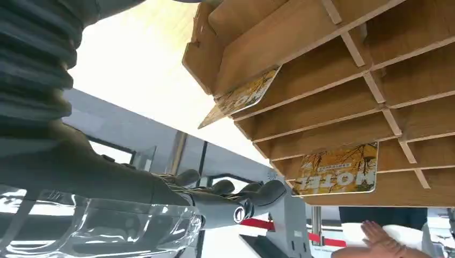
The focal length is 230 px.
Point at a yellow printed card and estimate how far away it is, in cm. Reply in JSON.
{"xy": [338, 170], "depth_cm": 15.2}
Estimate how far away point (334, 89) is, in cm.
15.8
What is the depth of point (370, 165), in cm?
13.9
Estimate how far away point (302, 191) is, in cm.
16.1
